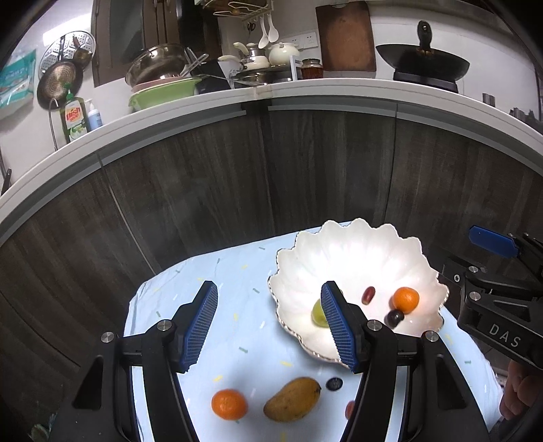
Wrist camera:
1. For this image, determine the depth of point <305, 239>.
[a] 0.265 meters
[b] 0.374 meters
[b]
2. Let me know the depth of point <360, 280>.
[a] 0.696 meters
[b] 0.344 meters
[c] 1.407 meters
[b]
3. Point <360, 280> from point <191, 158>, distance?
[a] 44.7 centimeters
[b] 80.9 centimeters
[a]
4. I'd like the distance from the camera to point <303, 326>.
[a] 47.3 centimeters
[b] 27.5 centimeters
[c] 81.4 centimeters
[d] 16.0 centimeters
[b]
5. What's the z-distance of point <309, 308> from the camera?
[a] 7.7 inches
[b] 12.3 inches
[b]
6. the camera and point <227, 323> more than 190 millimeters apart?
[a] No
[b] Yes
[b]
